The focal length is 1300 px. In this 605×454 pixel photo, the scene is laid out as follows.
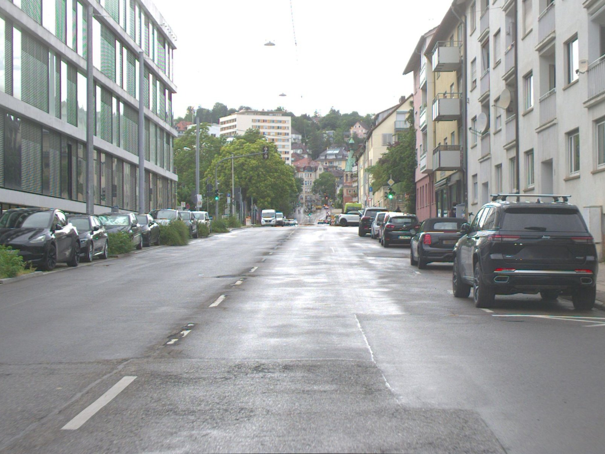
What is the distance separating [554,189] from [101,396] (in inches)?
1319

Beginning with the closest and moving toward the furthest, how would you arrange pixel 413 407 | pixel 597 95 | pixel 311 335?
pixel 413 407, pixel 311 335, pixel 597 95

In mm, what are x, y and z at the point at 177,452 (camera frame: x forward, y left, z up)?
(8932, 862, -1543)

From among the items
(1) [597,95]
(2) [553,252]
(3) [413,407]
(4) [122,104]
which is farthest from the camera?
(4) [122,104]

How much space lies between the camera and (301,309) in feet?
70.5

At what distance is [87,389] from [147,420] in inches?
77.4

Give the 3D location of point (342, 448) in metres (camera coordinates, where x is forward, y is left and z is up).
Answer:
(9.08, -0.28, -1.54)

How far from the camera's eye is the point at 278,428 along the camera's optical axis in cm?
986

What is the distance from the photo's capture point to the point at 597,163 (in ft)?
120

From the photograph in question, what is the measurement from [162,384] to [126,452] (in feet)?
11.4

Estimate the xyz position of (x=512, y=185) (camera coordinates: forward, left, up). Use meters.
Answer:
(54.75, -8.89, 1.73)

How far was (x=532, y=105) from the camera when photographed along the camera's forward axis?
48.0 metres

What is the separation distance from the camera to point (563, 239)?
2056cm

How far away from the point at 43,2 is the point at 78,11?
7.64 m

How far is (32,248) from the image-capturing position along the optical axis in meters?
32.9

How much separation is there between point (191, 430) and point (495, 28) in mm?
50273

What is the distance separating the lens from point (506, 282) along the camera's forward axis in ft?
68.2

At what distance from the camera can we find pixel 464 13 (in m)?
67.8

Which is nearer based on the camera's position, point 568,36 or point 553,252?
point 553,252

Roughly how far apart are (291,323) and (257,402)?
8173 mm

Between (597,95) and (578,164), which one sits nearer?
(597,95)

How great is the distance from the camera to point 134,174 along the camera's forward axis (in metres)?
78.8

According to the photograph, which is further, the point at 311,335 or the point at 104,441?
the point at 311,335
